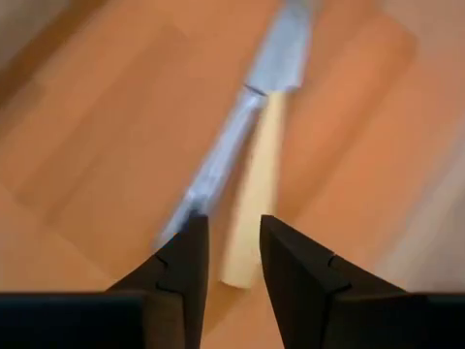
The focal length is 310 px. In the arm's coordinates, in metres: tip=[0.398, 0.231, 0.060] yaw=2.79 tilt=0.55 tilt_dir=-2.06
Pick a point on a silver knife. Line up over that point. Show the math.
Silver knife: at (219, 166)
Going straight down, the gripper lands at: (217, 234)
Gap right in the image ≈ 0.001 m
Gap up in the image ≈ 0.035 m
Image right, in the arm's axes = (cos(yaw), sin(yaw)) = (cos(2.79), sin(2.79)) = (-0.939, 0.344)
Image up, in the arm's axes = (-sin(yaw), cos(yaw)) = (-0.344, -0.939)
Move = gap right × image right + gap up × image up = 0.001 × (-0.939, 0.344) + 0.035 × (-0.344, -0.939) = (-0.013, -0.033) m
Target = tip + move = (0.398, 0.231) + (-0.013, -0.033) = (0.385, 0.198) m
Distance to move = √((-0.013)² + (-0.033)²) = 0.035 m
Lined up already (within 0.02 m)? 0.035 ≥ 0.02, so no
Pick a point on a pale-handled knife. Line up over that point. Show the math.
Pale-handled knife: at (255, 194)
Going straight down, the gripper lands at: (217, 234)
Gap right in the image ≈ 0.021 m
Gap up in the image ≈ 0.022 m
Image right, in the arm's axes = (cos(yaw), sin(yaw)) = (cos(2.79), sin(2.79)) = (-0.939, 0.344)
Image up, in the arm's axes = (-sin(yaw), cos(yaw)) = (-0.344, -0.939)
Move = gap right × image right + gap up × image up = 0.021 × (-0.939, 0.344) + 0.022 × (-0.344, -0.939) = (-0.027, -0.013) m
Target = tip + move = (0.398, 0.231) + (-0.027, -0.013) = (0.371, 0.218) m
Distance to move = √((-0.027)² + (-0.013)²) = 0.030 m
Lined up already (within 0.02 m)? 0.030 ≥ 0.02, so no
